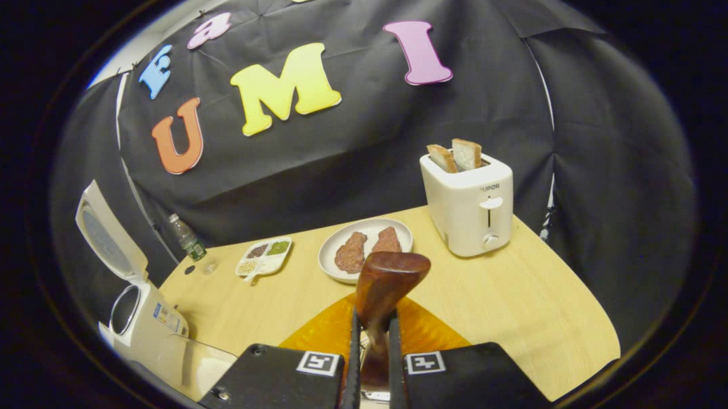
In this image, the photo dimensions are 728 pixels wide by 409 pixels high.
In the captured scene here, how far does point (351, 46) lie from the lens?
20.29 inches

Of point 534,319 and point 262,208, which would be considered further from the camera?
point 262,208

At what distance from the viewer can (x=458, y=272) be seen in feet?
1.067

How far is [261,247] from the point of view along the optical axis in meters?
0.569

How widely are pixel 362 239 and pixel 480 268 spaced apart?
0.868ft

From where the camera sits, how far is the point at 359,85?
570 millimetres

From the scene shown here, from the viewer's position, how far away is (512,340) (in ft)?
0.562

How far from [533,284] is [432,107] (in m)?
0.595

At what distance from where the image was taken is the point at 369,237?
0.496 m

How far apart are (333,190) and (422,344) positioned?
0.642 meters

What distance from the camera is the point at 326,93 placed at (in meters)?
0.586

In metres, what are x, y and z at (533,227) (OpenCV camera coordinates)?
(0.725, 0.108, 0.716)

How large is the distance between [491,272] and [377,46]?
2.452 ft

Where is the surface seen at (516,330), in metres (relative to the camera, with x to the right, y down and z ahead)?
(0.198, 0.185, 0.181)

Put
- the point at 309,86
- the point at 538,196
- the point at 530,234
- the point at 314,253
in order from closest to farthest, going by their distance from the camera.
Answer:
the point at 530,234, the point at 314,253, the point at 309,86, the point at 538,196

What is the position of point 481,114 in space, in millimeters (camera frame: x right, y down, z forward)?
(375, -336, 572)

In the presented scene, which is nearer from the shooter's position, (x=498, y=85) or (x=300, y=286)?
(x=300, y=286)

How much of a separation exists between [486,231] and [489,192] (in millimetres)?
78

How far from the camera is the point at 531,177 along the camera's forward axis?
62.2cm

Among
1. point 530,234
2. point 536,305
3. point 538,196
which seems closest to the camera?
point 536,305

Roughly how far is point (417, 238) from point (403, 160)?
1.044ft

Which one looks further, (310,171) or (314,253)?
(310,171)

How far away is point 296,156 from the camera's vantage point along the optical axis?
654 millimetres
